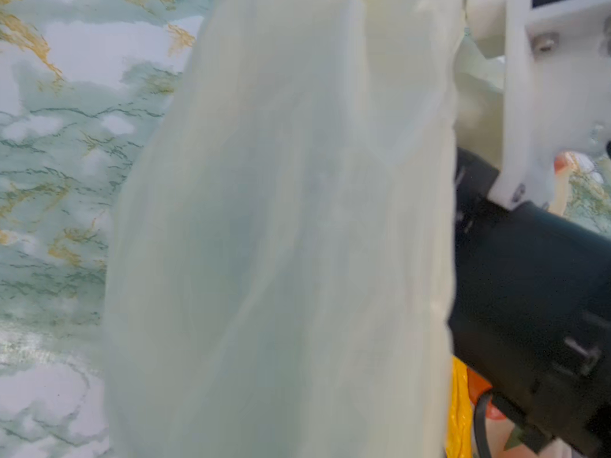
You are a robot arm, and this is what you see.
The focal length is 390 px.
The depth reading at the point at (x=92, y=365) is 7.4 in.
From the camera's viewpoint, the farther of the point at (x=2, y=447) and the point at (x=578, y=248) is the point at (x=2, y=447).
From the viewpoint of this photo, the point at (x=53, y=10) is 8.7 in away.
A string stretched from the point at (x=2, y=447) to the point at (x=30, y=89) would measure 6.9 in.
